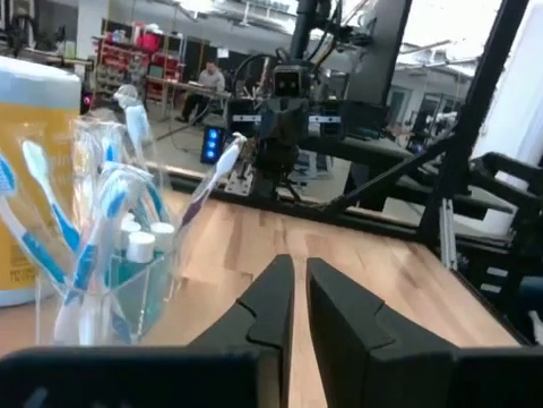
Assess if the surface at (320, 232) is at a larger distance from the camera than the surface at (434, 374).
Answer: yes
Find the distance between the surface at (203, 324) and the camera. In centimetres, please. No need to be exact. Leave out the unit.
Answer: 33
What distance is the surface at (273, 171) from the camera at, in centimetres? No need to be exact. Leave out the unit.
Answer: 63
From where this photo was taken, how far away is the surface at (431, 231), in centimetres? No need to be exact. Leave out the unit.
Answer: 69
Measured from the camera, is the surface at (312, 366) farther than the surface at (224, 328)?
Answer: yes
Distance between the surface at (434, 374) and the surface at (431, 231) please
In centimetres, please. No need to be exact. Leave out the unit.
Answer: 71
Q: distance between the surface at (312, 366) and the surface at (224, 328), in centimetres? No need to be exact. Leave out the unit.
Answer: 28
